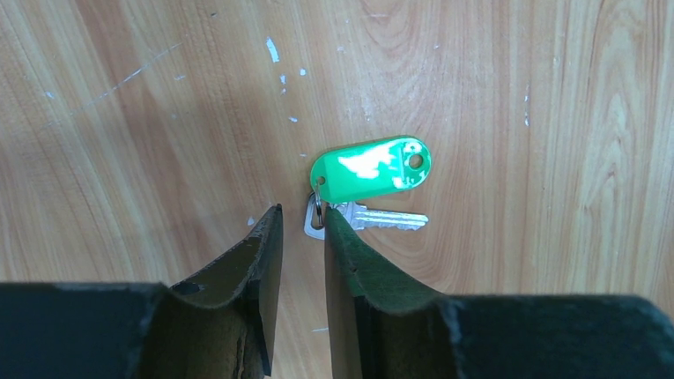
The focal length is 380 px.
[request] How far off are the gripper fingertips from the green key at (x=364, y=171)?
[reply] 3.0 centimeters.
